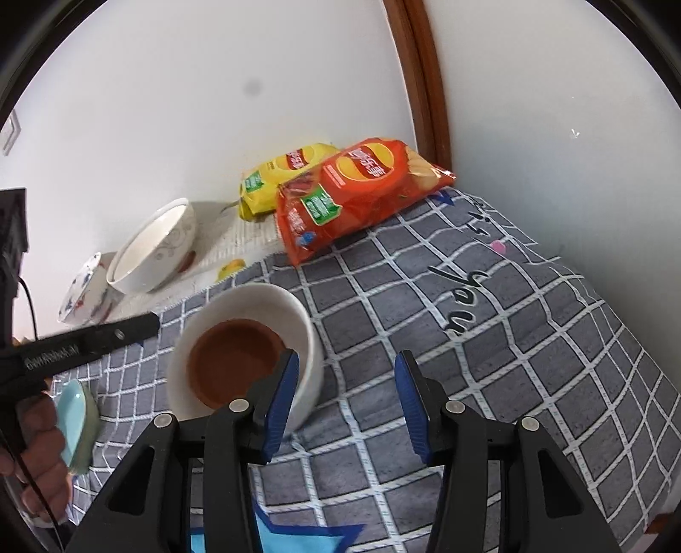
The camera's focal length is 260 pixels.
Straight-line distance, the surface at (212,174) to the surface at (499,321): 484 mm.
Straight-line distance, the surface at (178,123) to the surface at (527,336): 553 mm.
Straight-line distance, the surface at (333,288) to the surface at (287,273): 58 mm.
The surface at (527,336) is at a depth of 162 mm.
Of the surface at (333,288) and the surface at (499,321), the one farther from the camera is the surface at (333,288).
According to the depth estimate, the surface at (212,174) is 399 mm from the camera.
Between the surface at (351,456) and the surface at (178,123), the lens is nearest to the surface at (351,456).
